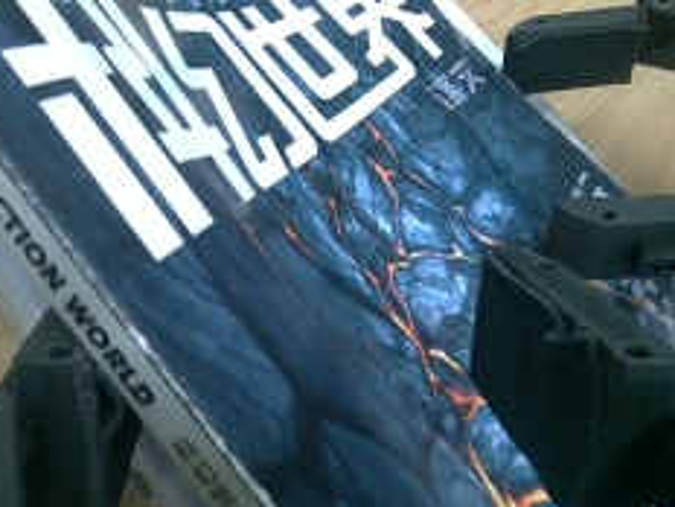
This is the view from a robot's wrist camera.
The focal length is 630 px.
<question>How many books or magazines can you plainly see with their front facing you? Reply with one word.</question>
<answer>One</answer>
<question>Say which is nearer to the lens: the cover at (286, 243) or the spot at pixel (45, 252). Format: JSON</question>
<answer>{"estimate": "spot at pixel (45, 252)"}</answer>
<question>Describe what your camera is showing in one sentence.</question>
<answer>Black gripper fingers are around a thick book or magazine with a dark blue cover, large white Chinese characters and glowing orange cracks, with a light wooden surface behind it.</answer>
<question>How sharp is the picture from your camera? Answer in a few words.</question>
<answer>Slightly blurry and grainy</answer>
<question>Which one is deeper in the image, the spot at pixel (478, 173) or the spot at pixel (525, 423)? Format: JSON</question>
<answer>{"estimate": "spot at pixel (478, 173)"}</answer>
